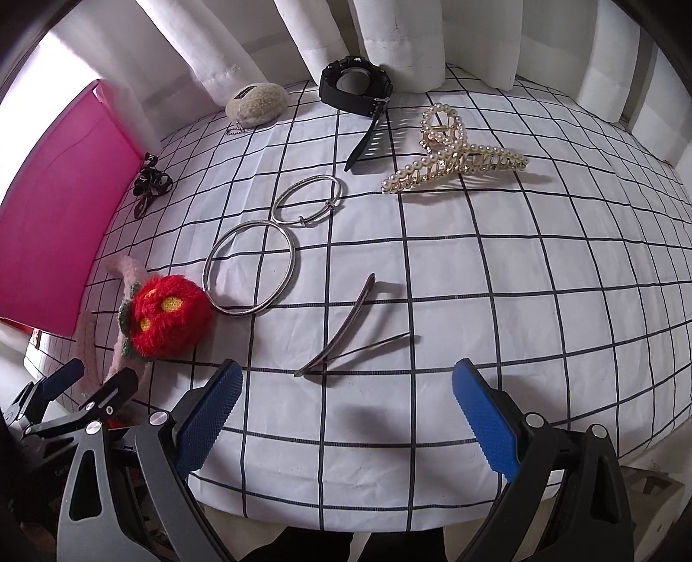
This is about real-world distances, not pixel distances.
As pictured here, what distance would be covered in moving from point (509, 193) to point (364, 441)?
0.185 metres

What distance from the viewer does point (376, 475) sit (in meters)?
0.113

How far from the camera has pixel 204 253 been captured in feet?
0.609

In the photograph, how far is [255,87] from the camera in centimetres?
20.9

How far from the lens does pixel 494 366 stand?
0.398 ft

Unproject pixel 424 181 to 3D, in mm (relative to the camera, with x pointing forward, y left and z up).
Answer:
(166, -53, 79)

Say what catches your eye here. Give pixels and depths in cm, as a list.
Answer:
- thin metal hair clip (346, 333): 14.4 cm
- checked cloth (519, 302): 13.0 cm
- black watch (354, 87): 20.3 cm
- beige plush keychain (257, 104): 20.8 cm

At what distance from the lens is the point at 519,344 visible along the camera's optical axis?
122mm

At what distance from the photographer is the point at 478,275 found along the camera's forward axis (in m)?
0.140

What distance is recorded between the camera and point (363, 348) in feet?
0.453

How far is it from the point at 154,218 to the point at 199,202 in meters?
0.074

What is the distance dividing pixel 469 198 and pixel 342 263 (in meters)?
0.097

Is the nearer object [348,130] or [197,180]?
[348,130]

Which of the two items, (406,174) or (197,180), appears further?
(197,180)

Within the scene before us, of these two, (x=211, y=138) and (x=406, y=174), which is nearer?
(x=406, y=174)

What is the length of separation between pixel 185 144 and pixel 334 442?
1.285 ft

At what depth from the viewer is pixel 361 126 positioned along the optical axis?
0.675 ft

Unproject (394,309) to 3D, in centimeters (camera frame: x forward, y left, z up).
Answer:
(14.4, -2.6, -0.7)
